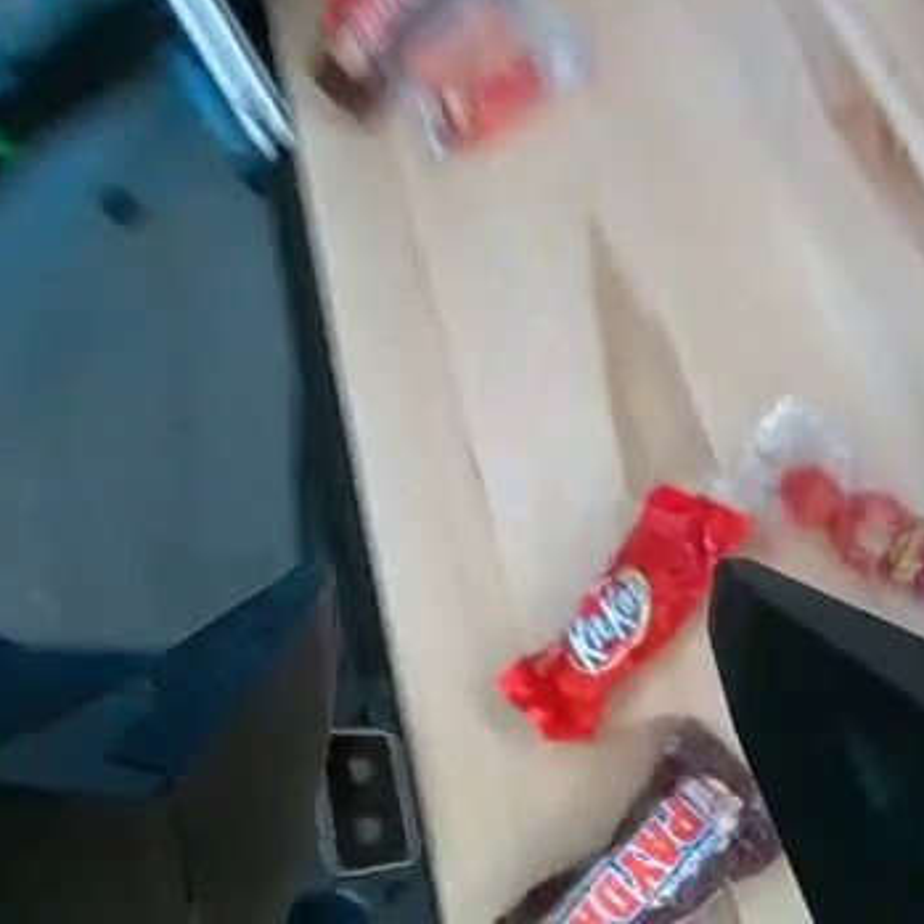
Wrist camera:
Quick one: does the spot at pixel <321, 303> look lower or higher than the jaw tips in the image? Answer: higher
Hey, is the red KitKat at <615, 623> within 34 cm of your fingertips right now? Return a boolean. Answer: true
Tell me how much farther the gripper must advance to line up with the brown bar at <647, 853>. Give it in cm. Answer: 8.6
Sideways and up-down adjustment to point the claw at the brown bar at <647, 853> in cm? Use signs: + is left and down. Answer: -4.1, 13.0
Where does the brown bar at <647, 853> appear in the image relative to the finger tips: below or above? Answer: below
